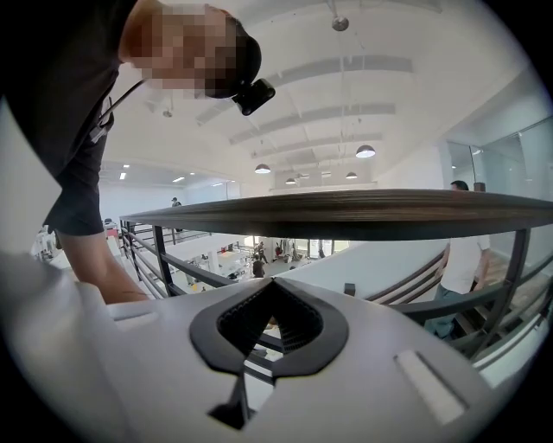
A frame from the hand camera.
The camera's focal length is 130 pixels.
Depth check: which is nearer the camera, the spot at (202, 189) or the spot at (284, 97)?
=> From the camera's viewpoint, the closer of the spot at (202, 189) and the spot at (284, 97) is the spot at (284, 97).
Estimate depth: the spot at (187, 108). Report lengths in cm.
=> From the lens, the spot at (187, 108) is about 188 centimetres away.
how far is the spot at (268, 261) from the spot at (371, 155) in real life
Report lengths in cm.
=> The Euclidean distance from the spot at (371, 155) to the spot at (268, 261) measures 629 centimetres.
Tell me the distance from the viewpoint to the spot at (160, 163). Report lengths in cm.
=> The estimated depth of the spot at (160, 163) from the camera is 196 centimetres.
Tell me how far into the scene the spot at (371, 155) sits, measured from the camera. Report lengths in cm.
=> The camera's distance to the spot at (371, 155) comes out to 209 centimetres.
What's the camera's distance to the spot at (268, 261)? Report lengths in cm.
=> The z-distance from the camera to the spot at (268, 261) is 677 centimetres.
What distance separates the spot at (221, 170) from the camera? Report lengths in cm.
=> Relative to the camera, the spot at (221, 170) sits at a depth of 343 centimetres.
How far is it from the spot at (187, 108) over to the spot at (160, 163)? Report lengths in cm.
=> As the crow flies, the spot at (187, 108) to the spot at (160, 163) is 126 centimetres.
